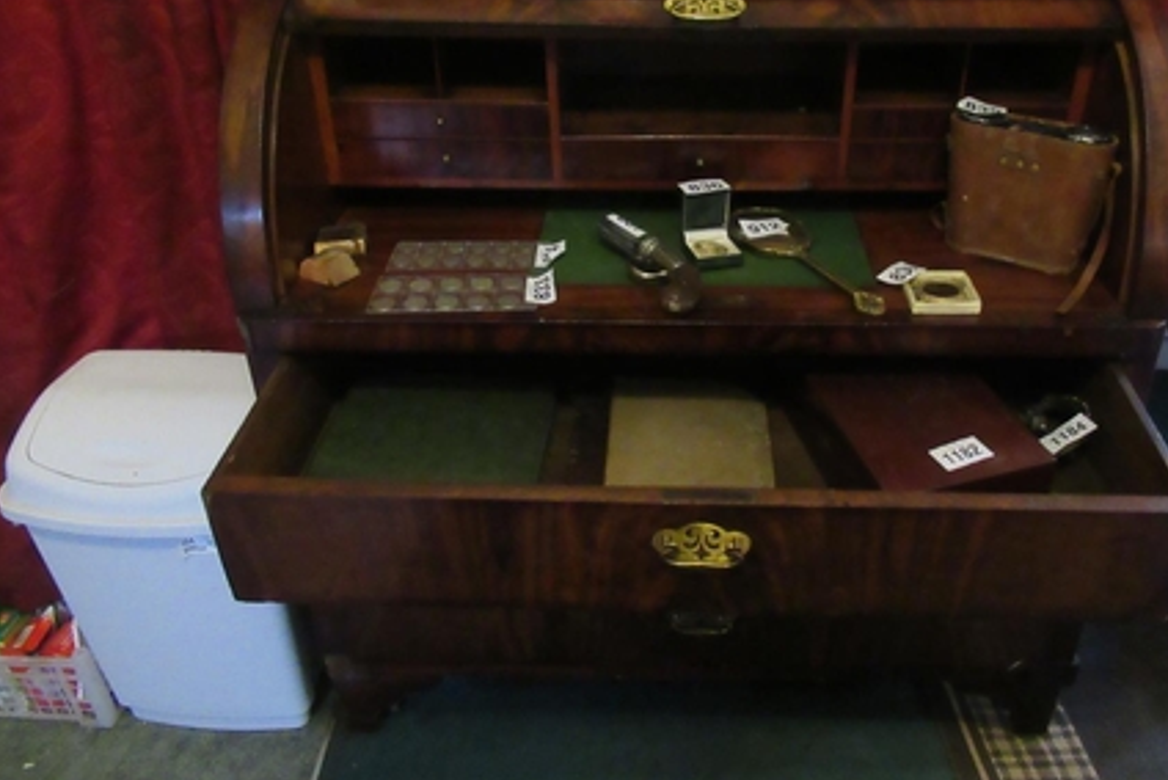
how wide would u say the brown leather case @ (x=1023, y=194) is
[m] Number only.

0.19

